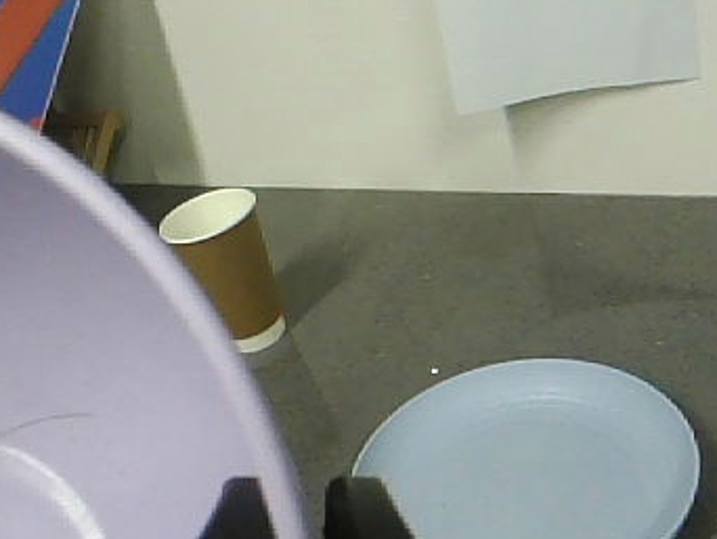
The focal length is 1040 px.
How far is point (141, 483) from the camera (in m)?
0.159
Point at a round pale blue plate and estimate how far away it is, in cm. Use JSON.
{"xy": [544, 475], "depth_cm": 68.1}
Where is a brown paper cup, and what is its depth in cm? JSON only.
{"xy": [212, 231], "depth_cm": 87.1}
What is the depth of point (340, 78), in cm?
108.3
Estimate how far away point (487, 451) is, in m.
0.716
